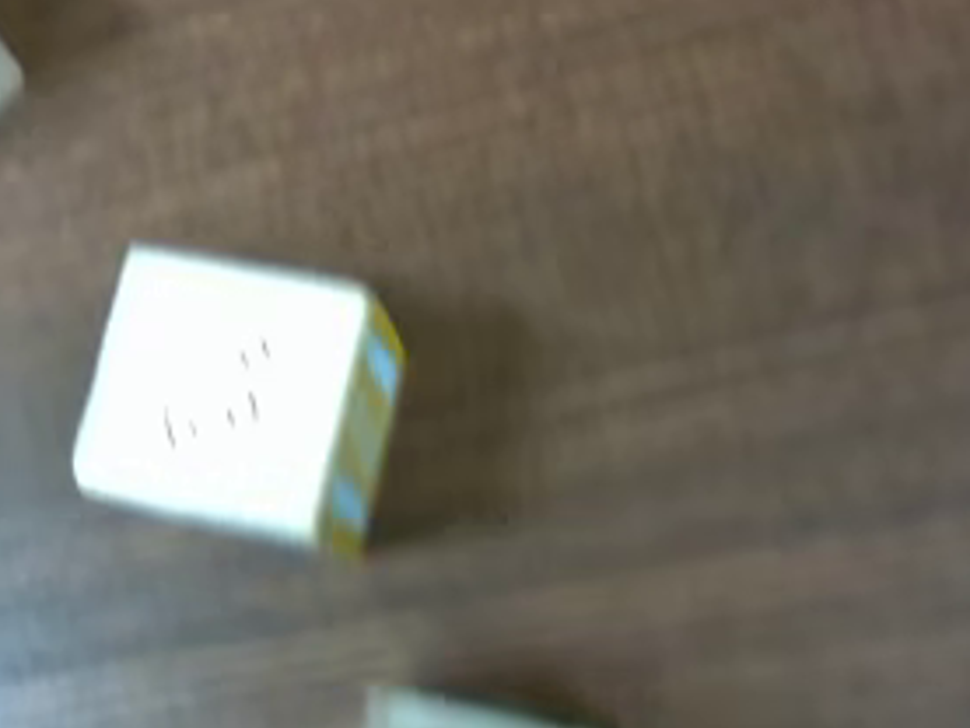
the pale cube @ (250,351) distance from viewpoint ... 0.134 meters.
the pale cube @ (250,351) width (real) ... 0.039 meters.
